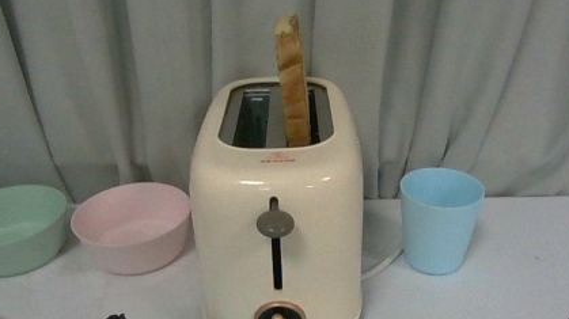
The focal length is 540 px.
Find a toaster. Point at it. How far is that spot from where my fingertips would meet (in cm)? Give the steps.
Where the fingertips would meet: at (325, 318), depth ≈ 10.0 cm
Toaster: at (277, 209), depth ≈ 36.3 cm
Forward = object depth − fingertip depth = 36.3 − 10.0 = 26.3 cm
Right of the fingertips ≈ -1.2 cm
Down from the fingertips ≈ -1.4 cm
Distance = √(forward² + right² + down²) = √(26.3² + (-1.2)² + (-1.4)²) = 26.4 cm
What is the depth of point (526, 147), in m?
0.58
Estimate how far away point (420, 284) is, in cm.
50.5
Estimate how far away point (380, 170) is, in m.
0.60
